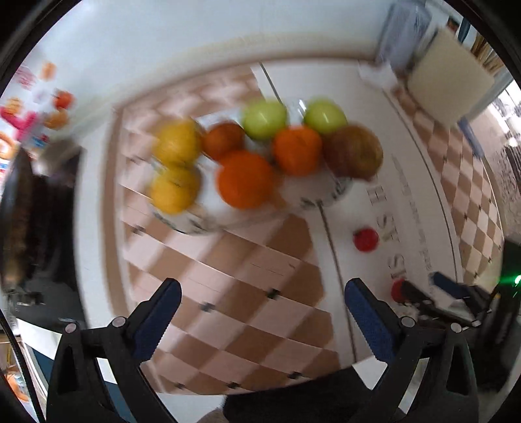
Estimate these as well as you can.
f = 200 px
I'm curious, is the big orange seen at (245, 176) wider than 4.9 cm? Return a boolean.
True
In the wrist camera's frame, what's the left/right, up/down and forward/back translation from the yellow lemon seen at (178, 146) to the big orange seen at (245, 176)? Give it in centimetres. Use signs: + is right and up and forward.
7.9, -4.1, -0.5
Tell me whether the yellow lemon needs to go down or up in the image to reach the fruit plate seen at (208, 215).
down
